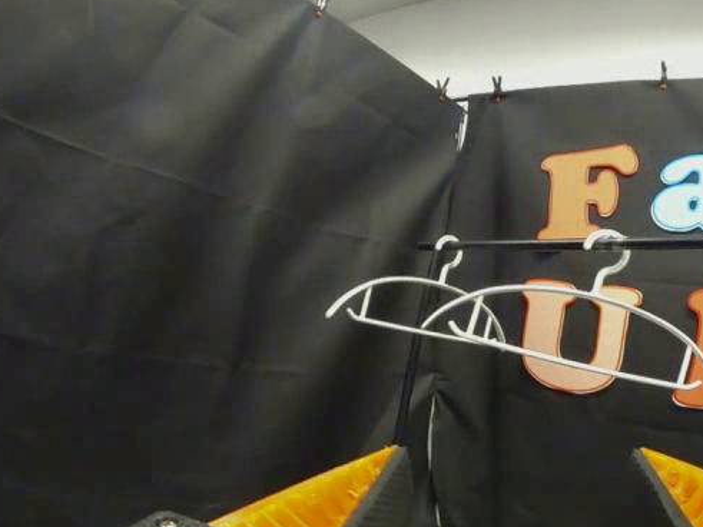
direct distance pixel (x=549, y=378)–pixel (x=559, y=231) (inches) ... 16.5
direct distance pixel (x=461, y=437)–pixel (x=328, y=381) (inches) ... 15.8
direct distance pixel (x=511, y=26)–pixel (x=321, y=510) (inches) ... 106.8
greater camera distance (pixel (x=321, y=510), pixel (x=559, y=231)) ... pixel (x=559, y=231)
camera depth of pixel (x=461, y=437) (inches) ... 44.0
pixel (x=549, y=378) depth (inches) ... 38.4
